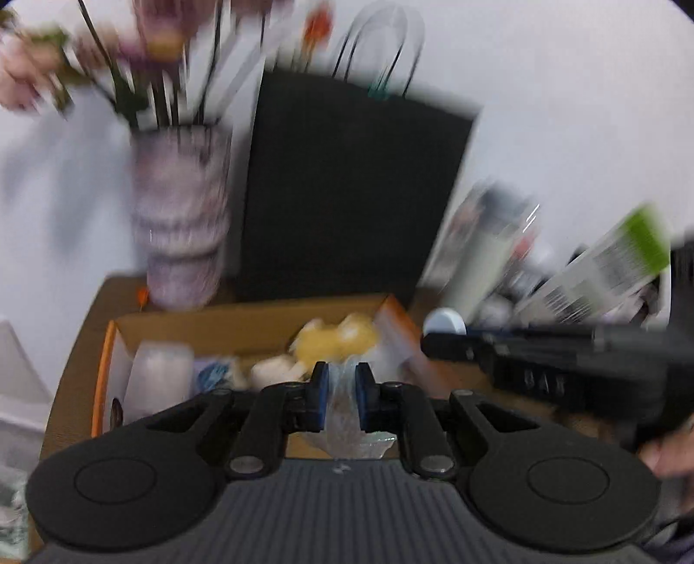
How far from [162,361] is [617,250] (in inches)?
19.24

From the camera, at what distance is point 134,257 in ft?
1.483

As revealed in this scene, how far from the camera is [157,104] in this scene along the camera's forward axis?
239mm

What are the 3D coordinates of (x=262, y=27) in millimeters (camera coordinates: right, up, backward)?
(-101, 326, -296)

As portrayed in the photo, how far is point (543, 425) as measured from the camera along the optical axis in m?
0.067

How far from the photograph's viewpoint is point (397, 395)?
98 millimetres

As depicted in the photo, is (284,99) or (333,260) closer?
(284,99)

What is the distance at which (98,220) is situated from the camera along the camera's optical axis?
15.62 inches

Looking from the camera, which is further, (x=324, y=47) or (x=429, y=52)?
(x=429, y=52)

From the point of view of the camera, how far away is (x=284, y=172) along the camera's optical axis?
1.106ft

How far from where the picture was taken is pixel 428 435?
0.230 feet

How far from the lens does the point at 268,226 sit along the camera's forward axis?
36.9 centimetres

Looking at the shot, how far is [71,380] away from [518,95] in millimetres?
781

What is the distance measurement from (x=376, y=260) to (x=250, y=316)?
0.185 meters

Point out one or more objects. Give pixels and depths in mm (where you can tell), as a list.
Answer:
- crumpled clear plastic wrapper [347,416]
- orange cardboard box [106,369]: 228 mm
- yellow plush toy [336,341]: 353 mm

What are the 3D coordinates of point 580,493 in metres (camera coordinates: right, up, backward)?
(0.045, -0.039, -0.040)

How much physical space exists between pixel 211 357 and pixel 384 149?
0.311 m

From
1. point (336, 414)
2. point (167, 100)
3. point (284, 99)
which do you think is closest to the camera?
point (336, 414)
